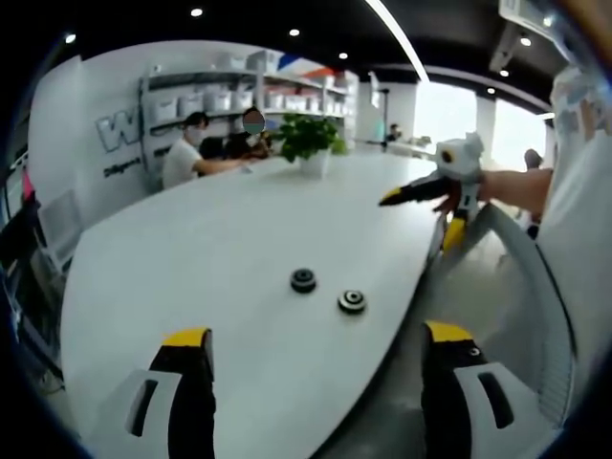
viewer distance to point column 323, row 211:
23.4 inches.
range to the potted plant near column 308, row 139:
32.6 inches.
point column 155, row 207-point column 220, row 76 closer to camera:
Point column 155, row 207.
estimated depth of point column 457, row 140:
9.1 inches.
